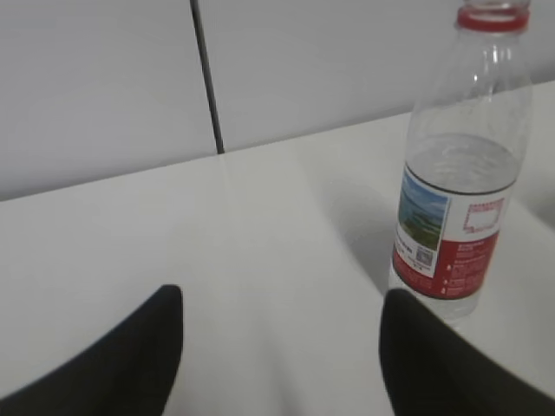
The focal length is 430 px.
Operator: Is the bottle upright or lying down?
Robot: The bottle is standing upright.
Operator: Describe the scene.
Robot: A clear bottle with a red and white label stands on a plain white surface, toward the right. Behind it is a pale panel with a dark vertical line. Two dark, blurry gripper fingers show at the bottom edge.
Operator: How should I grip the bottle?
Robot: Hold it gently around the middle and keep it upright, as squeezing hard could dent the plastic.
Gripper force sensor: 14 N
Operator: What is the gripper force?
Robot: The gripper force reads 14 N.
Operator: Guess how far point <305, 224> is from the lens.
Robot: 16 inches
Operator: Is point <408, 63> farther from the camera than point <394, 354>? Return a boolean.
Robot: True
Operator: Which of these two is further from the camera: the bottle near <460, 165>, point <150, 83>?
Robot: Point <150, 83>
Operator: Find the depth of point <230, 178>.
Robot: 19 inches
